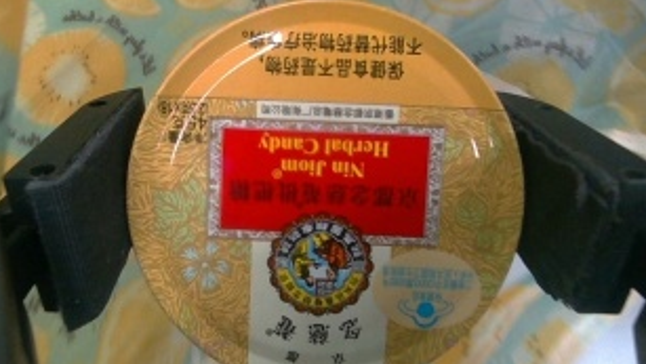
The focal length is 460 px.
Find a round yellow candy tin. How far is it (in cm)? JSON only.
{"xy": [325, 198], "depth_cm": 8.1}
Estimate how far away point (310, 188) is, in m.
0.081
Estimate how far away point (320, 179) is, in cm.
8.1
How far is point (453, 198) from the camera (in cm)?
8.1
